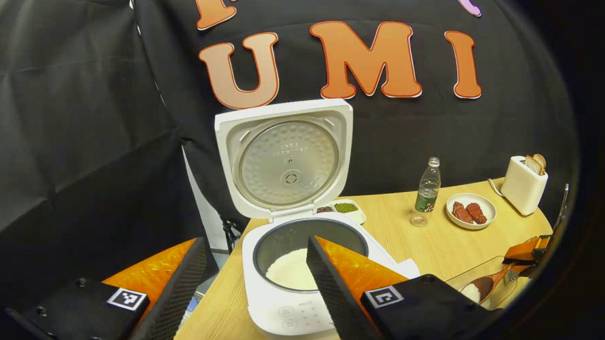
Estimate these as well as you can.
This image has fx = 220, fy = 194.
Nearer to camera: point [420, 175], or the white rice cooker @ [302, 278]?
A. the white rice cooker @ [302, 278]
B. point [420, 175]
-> A
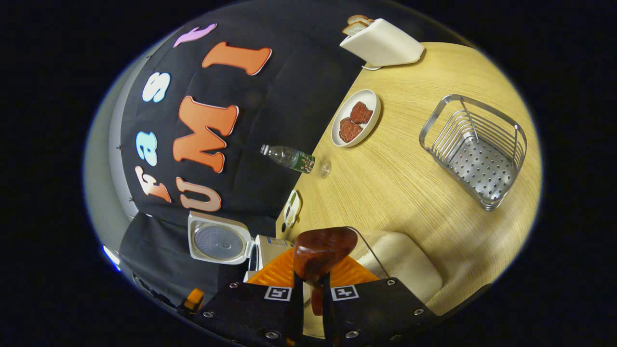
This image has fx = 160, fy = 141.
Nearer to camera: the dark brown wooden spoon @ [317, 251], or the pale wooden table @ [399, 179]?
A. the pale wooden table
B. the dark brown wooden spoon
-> B
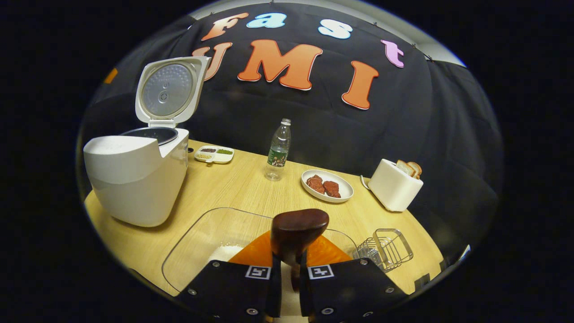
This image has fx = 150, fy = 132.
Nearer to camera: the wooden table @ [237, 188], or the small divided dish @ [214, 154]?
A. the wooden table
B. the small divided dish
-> A
